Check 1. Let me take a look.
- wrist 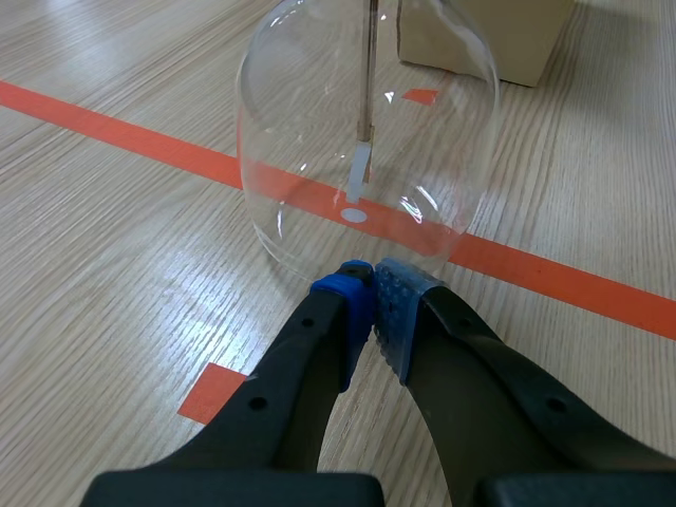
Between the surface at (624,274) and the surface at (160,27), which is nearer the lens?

surface at (624,274)

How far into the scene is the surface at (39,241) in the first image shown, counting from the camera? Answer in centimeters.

18.2

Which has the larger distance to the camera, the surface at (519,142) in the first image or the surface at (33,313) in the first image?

surface at (519,142) in the first image

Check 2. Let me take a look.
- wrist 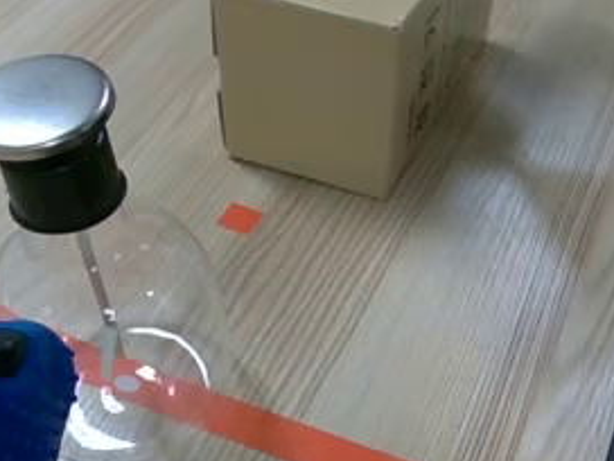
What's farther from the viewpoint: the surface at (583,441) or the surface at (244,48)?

surface at (244,48)

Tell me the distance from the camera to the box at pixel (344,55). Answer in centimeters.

42.7

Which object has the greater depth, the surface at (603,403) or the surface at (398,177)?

surface at (398,177)

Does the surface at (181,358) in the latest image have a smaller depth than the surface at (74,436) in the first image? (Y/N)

N

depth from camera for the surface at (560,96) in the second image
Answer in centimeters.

54.6

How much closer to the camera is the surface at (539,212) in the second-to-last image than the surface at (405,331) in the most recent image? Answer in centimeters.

21.1

